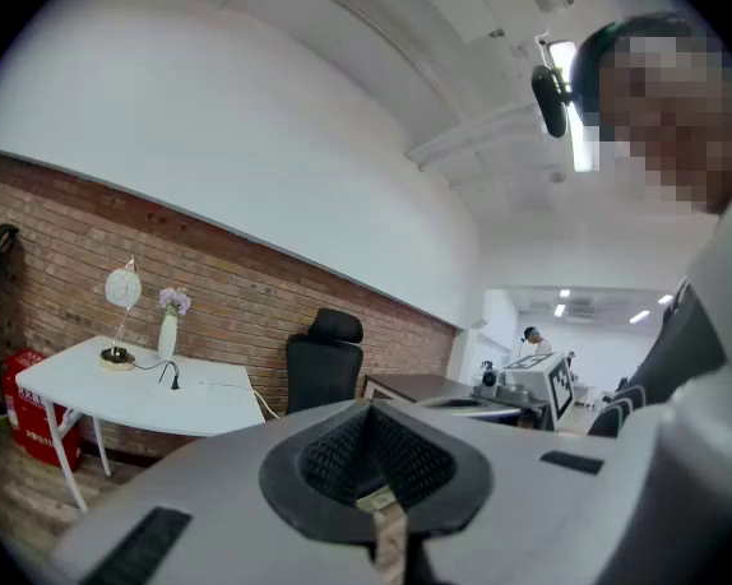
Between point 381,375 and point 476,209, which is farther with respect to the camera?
point 476,209

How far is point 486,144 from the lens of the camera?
1254 millimetres

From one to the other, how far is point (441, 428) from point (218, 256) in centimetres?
115.5

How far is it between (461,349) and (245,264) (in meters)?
2.615

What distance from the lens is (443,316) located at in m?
2.005

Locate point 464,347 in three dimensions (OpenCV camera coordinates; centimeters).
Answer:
(134.6, 73.7, 237.9)

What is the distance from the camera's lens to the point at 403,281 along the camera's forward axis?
1.561 metres

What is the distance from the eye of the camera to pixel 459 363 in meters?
2.358

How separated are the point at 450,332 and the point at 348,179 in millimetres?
2202

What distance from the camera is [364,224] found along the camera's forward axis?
4.244 feet

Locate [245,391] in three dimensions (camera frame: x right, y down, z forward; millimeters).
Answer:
(-501, 405, 662)

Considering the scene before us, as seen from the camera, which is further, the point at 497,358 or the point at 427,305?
the point at 497,358

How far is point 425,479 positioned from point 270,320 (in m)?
1.144

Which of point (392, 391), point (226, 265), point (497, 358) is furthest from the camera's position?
point (497, 358)

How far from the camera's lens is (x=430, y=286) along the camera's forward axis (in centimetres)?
182.6

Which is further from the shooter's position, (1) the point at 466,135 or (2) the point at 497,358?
(2) the point at 497,358

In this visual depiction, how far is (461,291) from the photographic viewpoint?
229.4 cm

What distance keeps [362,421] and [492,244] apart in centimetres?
313.4

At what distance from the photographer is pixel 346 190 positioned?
1195 mm

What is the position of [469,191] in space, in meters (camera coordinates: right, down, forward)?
(1.326, -1.317, 2.167)

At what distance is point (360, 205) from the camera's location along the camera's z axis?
127.0 cm

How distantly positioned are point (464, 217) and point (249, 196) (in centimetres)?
253.2

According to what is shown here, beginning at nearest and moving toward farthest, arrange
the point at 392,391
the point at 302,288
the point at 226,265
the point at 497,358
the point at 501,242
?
1. the point at 226,265
2. the point at 302,288
3. the point at 392,391
4. the point at 501,242
5. the point at 497,358
